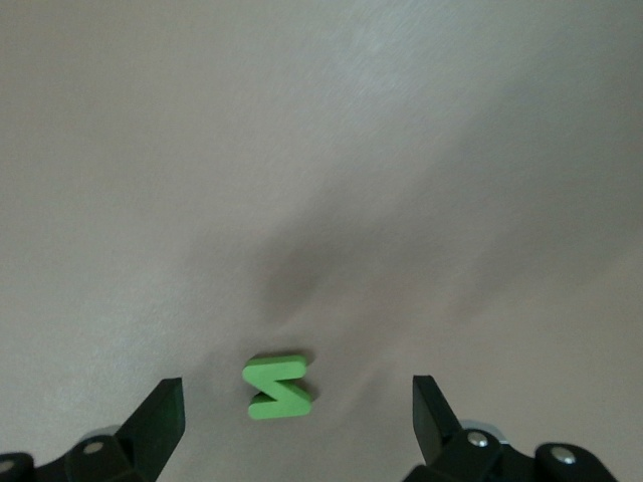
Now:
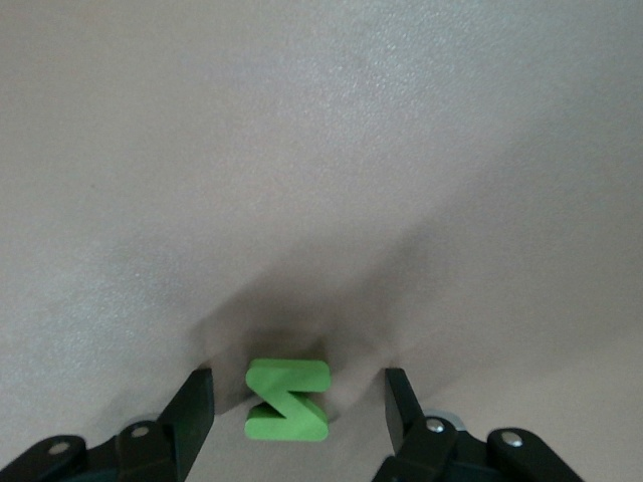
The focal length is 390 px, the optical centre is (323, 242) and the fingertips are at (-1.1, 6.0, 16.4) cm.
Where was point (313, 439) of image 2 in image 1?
[299, 414]
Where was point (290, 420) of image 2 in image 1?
[280, 402]
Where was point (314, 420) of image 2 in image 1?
[299, 400]
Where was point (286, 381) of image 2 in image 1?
[272, 373]
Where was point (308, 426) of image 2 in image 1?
[295, 405]
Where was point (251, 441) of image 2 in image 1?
[254, 420]
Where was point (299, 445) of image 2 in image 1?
[290, 419]
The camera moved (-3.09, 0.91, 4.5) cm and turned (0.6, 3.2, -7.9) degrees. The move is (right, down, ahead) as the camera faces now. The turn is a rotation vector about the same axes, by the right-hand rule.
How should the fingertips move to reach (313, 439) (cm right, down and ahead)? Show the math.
In image 1: (299, 414)
Lens distortion: small
Without the rotation = (299, 414) rotated by (-0.6, -3.2, 7.9) degrees = (253, 414)
Shift in x = 253 − 313 = -60 px
Pixels from centre = 253 − 323 = -70 px
Depth = (focal length × move right − pixels from centre × move ahead) / shift = (390 × (-3.09) − (-70) × 4.5) / (-60) = (-1205.1 − (-315)) / (-60) = -890.1 / (-60) = 14.8 cm
Right of the camera = (x − centre x) × depth / focal length = (313 − 323) × 14.8 / 390 = -0.4 cm
Down from the camera = (y − centre y) × depth / focal length = (439 − 242) × 14.8 / 390 = 7.5 cm
Offset = (right, down, depth) − fingertips = (-0.4, 7.5, 14.8) − (-1.1, 6.0, 16.4) = (0.7, 1.5, -1.6) cm
Between the fingers? maybe
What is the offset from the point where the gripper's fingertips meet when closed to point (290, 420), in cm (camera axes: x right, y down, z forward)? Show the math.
In image 1: (280, 402)
Lens distortion: small
Without the rotation = (280, 402) rotated by (-0.6, -3.2, 7.9) degrees = (235, 399)
Shift in x = 235 − 290 = -55 px
Pixels from centre = 235 − 323 = -88 px
Depth = (focal length × move right − pixels from centre × move ahead) / shift = (390 × (-3.09) − (-88) × 4.5) / (-55) = (-1205.1 − (-396)) / (-55) = -809.1 / (-55) = 14.7 cm
Right of the camera = (x − centre x) × depth / focal length = (290 − 323) × 14.7 / 390 = -1.2 cm
Down from the camera = (y − centre y) × depth / focal length = (420 − 242) × 14.7 / 390 = 6.7 cm
Offset = (right, down, depth) − fingertips = (-1.2, 6.7, 14.7) − (-1.1, 6.0, 16.4) = (-0.1, 0.7, -1.7) cm
Between the fingers? yes
